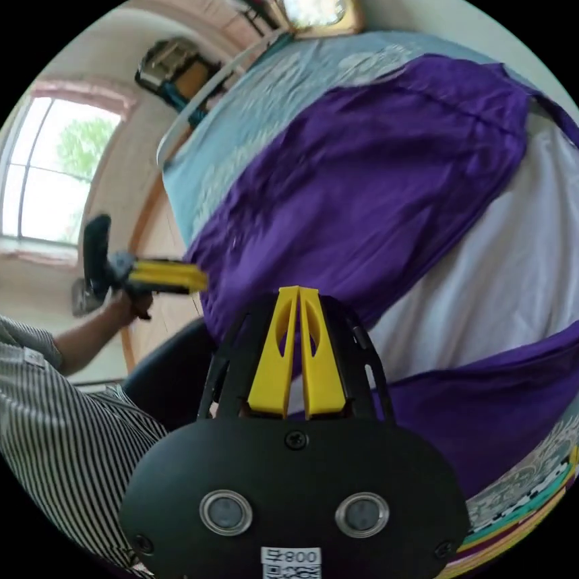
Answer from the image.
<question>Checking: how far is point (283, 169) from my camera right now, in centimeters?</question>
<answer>26.5 cm, roughly.</answer>
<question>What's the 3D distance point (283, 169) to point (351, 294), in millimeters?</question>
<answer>Close to 220 mm.</answer>
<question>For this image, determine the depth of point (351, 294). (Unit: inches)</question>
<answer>I'd estimate 7.8 in.</answer>
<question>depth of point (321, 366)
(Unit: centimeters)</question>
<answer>Around 7.1 cm.</answer>
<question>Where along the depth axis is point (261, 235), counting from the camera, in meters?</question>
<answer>About 0.289 m from the camera.</answer>
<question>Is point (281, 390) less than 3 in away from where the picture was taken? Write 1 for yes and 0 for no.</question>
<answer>1</answer>
